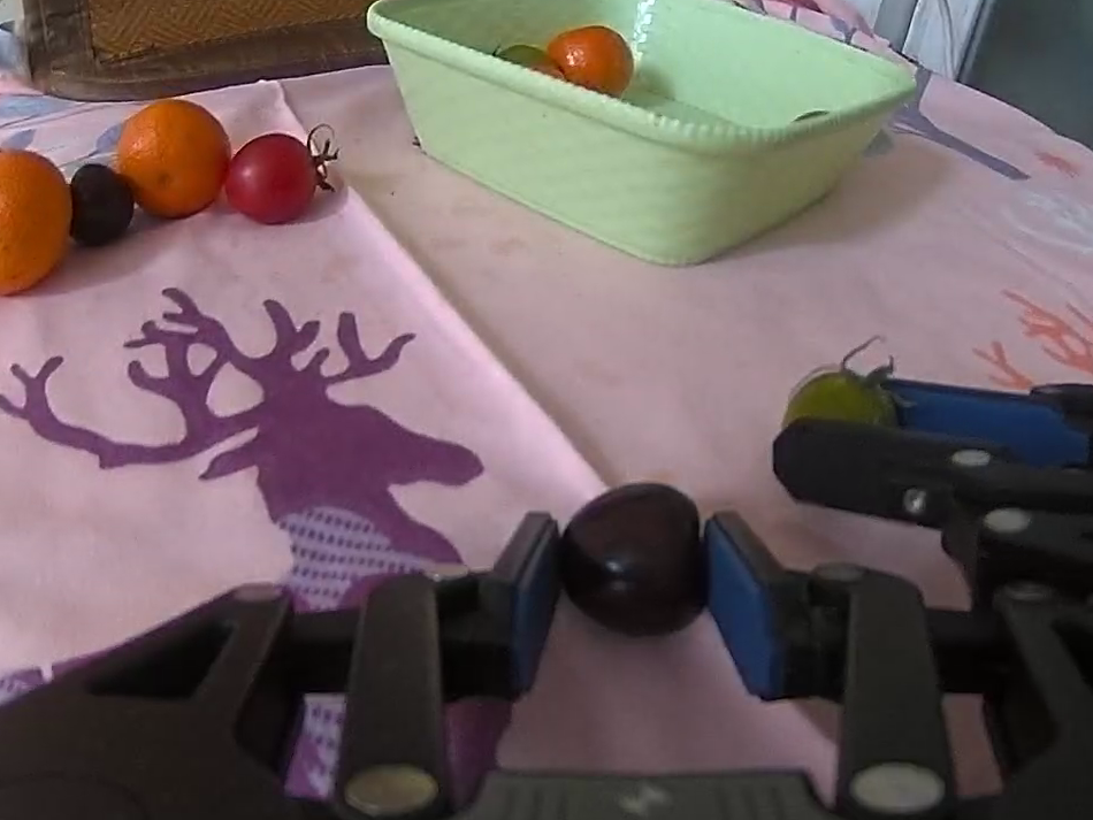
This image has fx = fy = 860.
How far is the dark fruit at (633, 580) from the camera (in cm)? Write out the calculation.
Physical span: about 2.6 cm
Opposite edges: (627, 486), (637, 635)
Apparent span = sqrt((637 - 627)^2 + (635 - 486)^2) = 149 px
Depth = focal length * physical span / apparent span = 860 * 2.6 / 149 = 15.0 cm
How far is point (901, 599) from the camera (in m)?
0.09
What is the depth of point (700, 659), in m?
0.15
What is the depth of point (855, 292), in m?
0.28
